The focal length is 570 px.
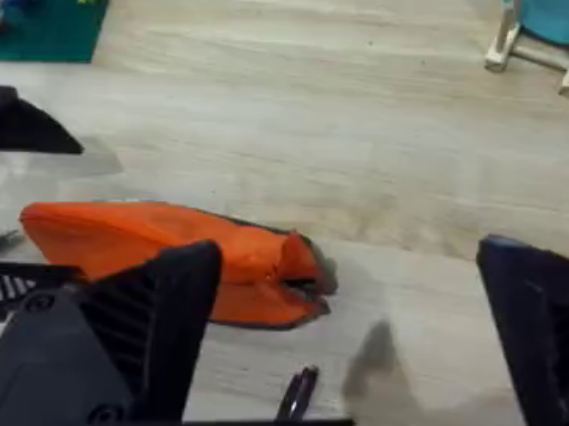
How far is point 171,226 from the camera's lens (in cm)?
41.8

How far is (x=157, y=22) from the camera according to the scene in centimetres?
58.7

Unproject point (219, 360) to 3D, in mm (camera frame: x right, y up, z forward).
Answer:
(-50, -116, 455)

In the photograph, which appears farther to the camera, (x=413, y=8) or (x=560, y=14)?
(x=413, y=8)

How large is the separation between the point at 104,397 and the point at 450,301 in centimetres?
35.1

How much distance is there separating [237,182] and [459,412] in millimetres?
262

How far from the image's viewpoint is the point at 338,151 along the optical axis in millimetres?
492

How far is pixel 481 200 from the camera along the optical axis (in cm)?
44.8

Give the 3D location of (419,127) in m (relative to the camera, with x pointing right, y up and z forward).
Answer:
(0.117, 0.074, 0.482)

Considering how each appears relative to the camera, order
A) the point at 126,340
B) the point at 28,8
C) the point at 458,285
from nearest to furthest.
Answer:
the point at 126,340 → the point at 458,285 → the point at 28,8

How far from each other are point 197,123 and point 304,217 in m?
0.142

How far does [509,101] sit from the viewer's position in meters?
0.471

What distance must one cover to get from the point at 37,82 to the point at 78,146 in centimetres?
15.0

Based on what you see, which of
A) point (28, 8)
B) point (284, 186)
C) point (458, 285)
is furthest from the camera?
point (28, 8)

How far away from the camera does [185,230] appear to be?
416mm

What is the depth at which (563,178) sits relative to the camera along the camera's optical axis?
43.8 centimetres

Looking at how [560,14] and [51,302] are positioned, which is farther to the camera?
[560,14]

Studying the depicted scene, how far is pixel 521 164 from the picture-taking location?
450 millimetres

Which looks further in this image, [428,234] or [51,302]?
[428,234]

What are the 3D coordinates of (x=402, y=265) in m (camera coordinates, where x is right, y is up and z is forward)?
(0.094, -0.042, 0.445)

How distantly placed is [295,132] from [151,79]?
0.159m

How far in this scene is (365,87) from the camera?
1.667 feet

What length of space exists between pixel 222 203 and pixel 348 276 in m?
0.129
